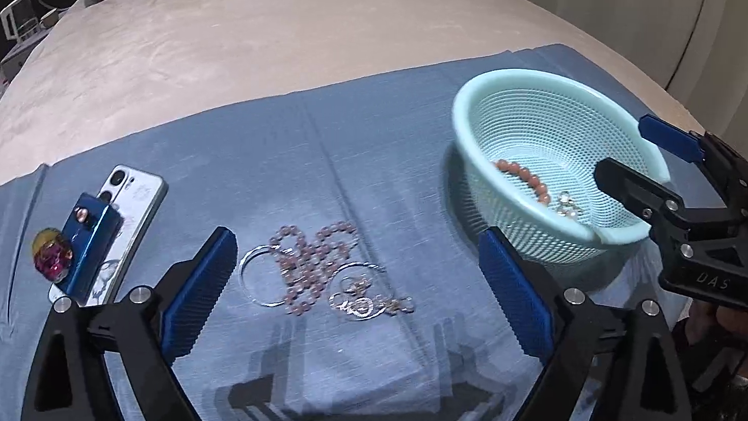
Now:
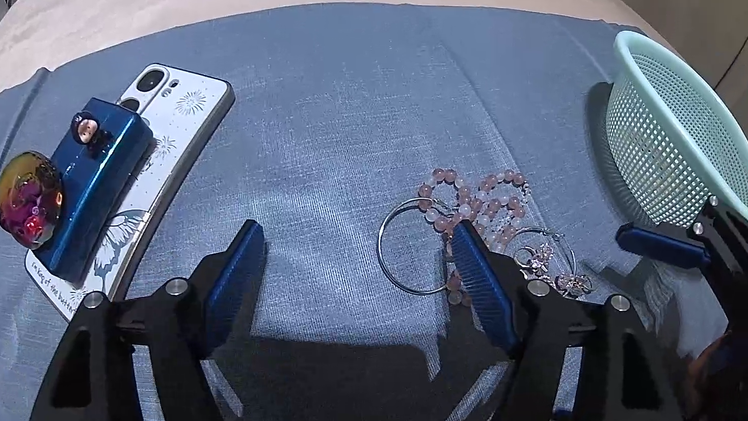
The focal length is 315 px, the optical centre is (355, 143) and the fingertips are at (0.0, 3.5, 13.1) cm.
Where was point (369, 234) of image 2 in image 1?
[238, 269]
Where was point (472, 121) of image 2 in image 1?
[320, 187]
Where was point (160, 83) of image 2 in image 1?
[124, 180]
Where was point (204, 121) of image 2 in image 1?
[149, 204]
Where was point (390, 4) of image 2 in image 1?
[279, 96]
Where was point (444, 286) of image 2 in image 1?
[282, 301]
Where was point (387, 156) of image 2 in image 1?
[257, 219]
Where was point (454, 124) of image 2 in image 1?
[306, 191]
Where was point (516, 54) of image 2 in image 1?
[384, 118]
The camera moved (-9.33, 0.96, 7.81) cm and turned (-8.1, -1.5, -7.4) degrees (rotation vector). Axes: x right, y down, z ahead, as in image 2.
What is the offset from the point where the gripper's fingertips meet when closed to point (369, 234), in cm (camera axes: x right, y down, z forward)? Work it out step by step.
Match in image 1: (238, 269)
Lens distortion: too large to triangulate
Depth by eye ~ 13.5 cm
Right of the camera = (x - centre x) * depth / focal length = (369 - 355) * 13.5 / 315 = 0.6 cm
Down from the camera = (y - centre y) * depth / focal length = (234 - 143) * 13.5 / 315 = 3.9 cm
From the fingertips = (right, down, depth) - fingertips = (0.6, 3.9, 13.5) - (0.0, 3.5, 13.1) = (0.6, 0.4, 0.4) cm
Would closing now pinch that exact spot? yes
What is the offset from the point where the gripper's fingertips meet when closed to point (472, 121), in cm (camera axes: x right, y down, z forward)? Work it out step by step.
Match in image 1: (320, 187)
Lens distortion: small
Without the rotation = (320, 187) rotated by (8.1, 1.5, 7.4) degrees = (326, 138)
Parallax in x = 326 - 472 = -146 px
Pixels from centre = 326 - 355 = -29 px
Depth = (focal length * move right - pixels from centre * move ahead) / parallax = (315 * (-9.33) - (-29) * 7.81) / (-146) = (-2938.95 - (-226.49)) / (-146) = -2712.46 / (-146) = 18.6 cm
Right of the camera ~ 7.2 cm
Down from the camera ~ -1.4 cm
From the fingertips = (right, down, depth) - fingertips = (7.2, -1.4, 18.6) - (0.0, 3.5, 13.1) = (7.2, -4.9, 5.5) cm
Would closing now pinch that exact spot? no
